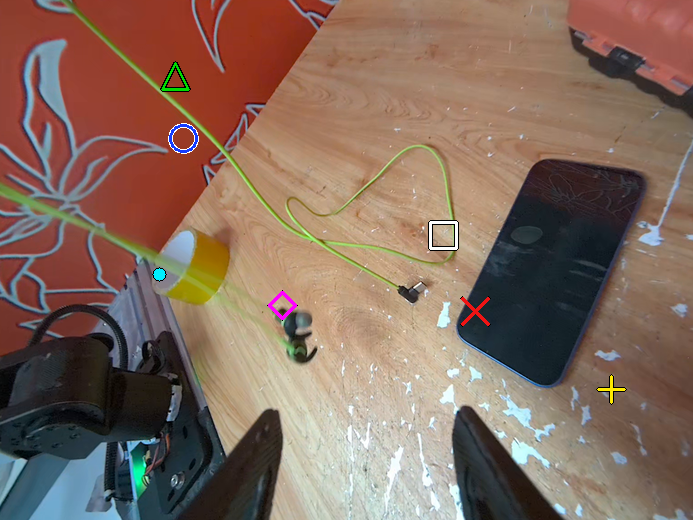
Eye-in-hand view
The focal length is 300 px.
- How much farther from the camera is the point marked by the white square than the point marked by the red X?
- 4cm
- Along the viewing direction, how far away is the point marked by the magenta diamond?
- 34cm
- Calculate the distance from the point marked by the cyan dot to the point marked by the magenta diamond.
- 20cm
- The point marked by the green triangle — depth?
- 49cm
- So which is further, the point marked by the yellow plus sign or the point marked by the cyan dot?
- The point marked by the cyan dot
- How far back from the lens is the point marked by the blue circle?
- 55cm
